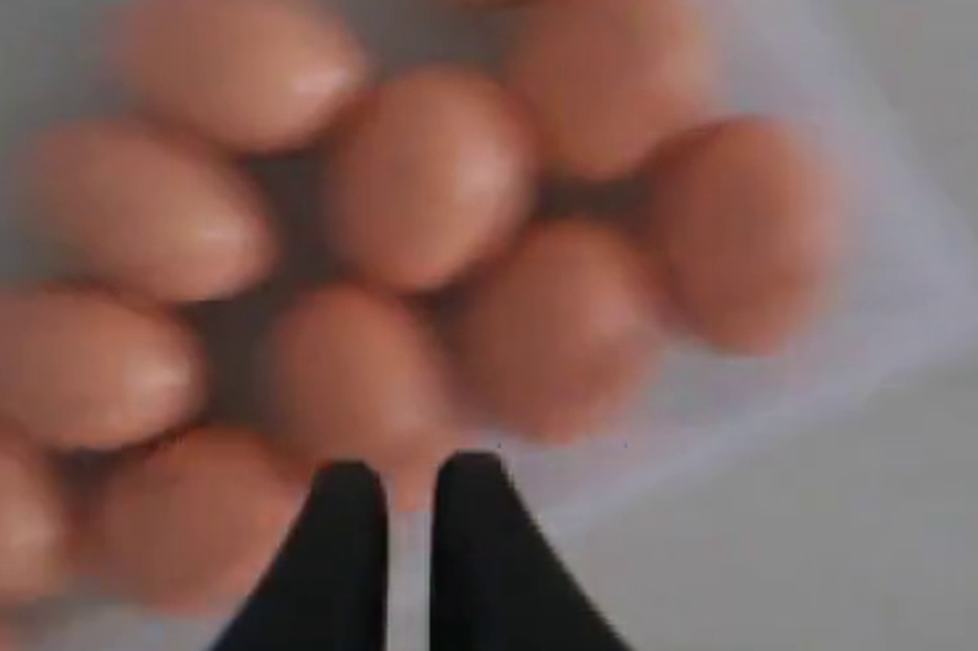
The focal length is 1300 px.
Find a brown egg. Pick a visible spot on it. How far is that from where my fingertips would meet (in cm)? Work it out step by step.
Where the fingertips would meet: at (406, 550), depth ≈ 12.0 cm
Brown egg: at (243, 61), depth ≈ 29.5 cm
Ahead = object depth - fingertip depth = 29.5 - 12.0 = 17.5 cm
Right of the fingertips ≈ -3.8 cm
Down from the fingertips ≈ -6.4 cm
Total distance = √(ahead² + right² + down²) = √(17.5² + (-3.8)² + (-6.4)²) = 19.0 cm
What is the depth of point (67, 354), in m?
0.29
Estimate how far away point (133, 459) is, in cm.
31.2
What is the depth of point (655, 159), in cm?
30.4
